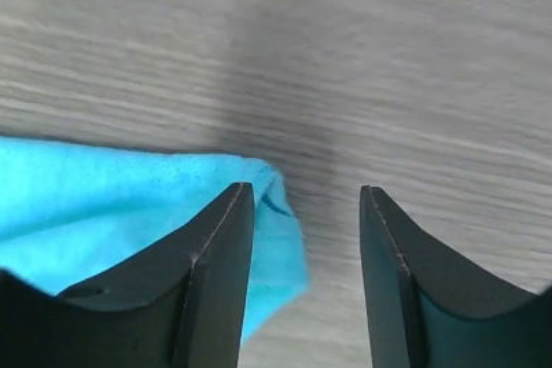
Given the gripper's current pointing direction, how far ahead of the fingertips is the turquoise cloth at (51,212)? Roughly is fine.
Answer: 10 mm.
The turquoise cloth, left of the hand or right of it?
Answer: Left.
